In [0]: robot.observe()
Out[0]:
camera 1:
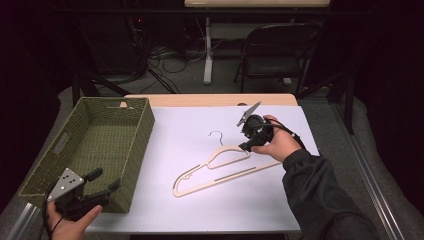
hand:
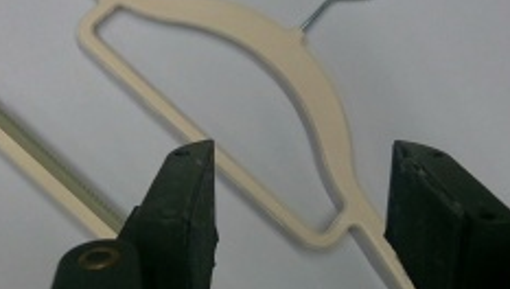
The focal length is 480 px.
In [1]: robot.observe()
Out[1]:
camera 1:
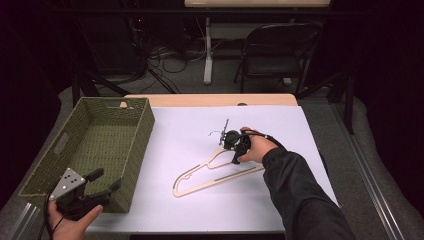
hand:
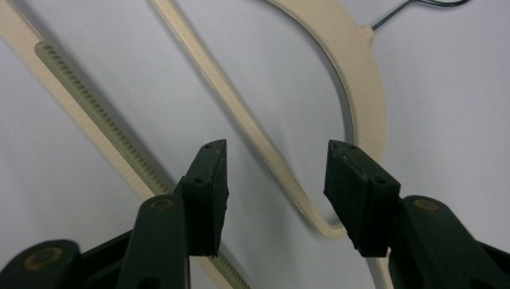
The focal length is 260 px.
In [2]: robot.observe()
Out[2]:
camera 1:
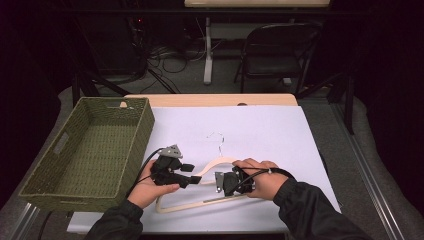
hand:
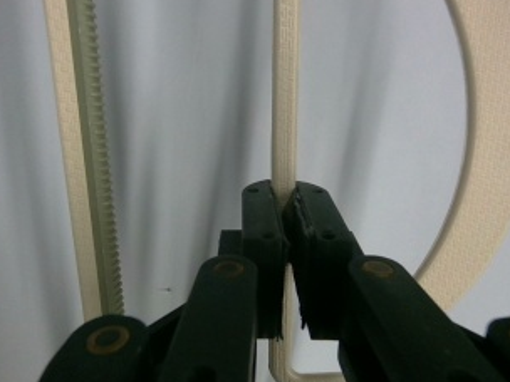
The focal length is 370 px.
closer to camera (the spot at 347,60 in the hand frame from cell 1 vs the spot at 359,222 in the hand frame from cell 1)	spot at 359,222 in the hand frame from cell 1
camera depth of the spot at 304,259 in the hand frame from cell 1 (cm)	14
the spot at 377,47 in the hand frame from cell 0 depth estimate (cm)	24
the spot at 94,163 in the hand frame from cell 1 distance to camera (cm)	12
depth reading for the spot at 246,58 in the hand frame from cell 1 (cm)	12
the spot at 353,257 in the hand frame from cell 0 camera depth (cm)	22
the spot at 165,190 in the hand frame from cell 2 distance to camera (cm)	14
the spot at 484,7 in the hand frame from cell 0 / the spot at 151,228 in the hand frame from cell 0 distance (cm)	24
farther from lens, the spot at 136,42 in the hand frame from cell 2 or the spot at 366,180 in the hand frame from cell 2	spot at 366,180 in the hand frame from cell 2
